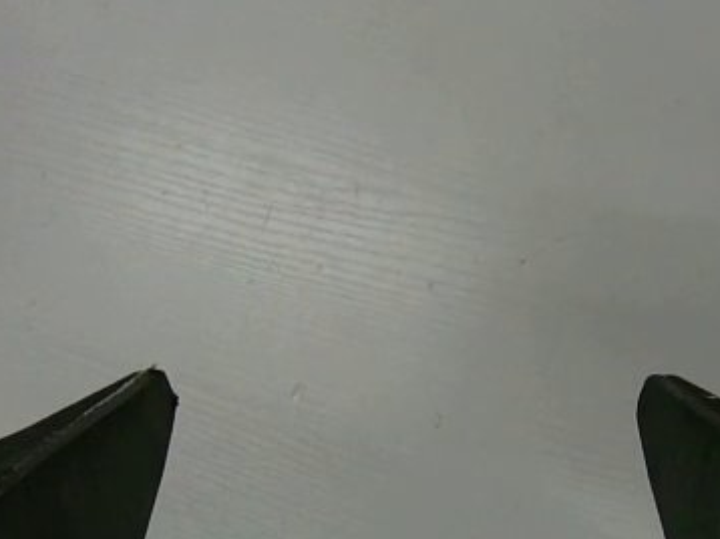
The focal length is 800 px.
From the lens, the spot at pixel (55, 230) is about thirty-three centimetres away.
The z-distance from the camera to the spot at pixel (680, 266) is twenty-nine centimetres.
The estimated depth of the spot at pixel (570, 212) from the camera is thirty centimetres.
